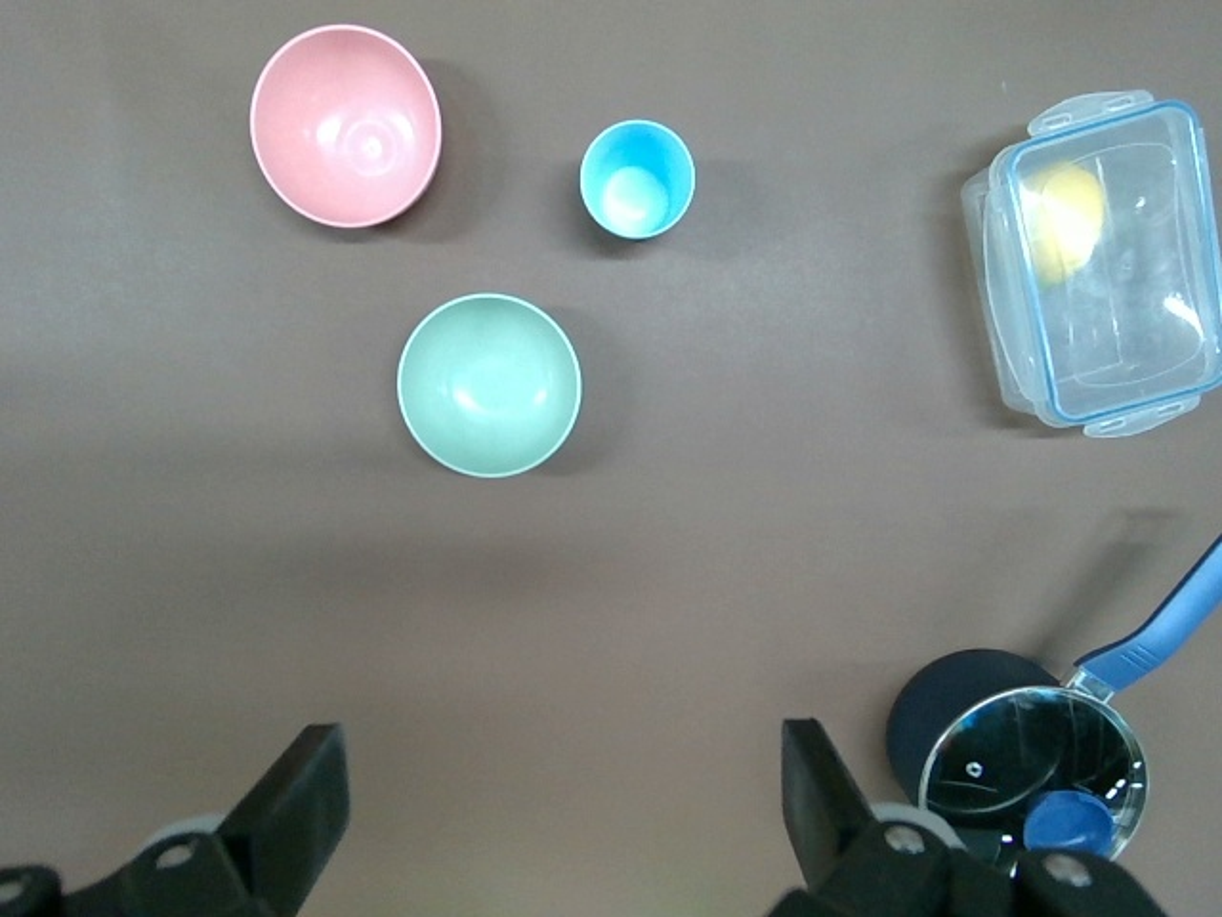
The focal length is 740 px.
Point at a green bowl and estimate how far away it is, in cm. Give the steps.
Pixel: (489, 373)
Edge pixels: (398, 384), (581, 384)
Size in pixels = 581 - 398 = 183 px
Physical size ≈ 13.7 cm
Distance = focal length * physical size / size in pixels = 740 * 13.7 / 183 = 55.4 cm
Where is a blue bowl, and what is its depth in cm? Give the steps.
Pixel: (638, 170)
Edge pixels: (637, 121), (637, 239)
Size in pixels = 239 - 121 = 118 px
Physical size ≈ 8.6 cm
Distance = focal length * physical size / size in pixels = 740 * 8.6 / 118 = 53.9 cm
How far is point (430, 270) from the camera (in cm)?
58.9
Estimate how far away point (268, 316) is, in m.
0.594
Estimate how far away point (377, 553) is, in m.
0.623
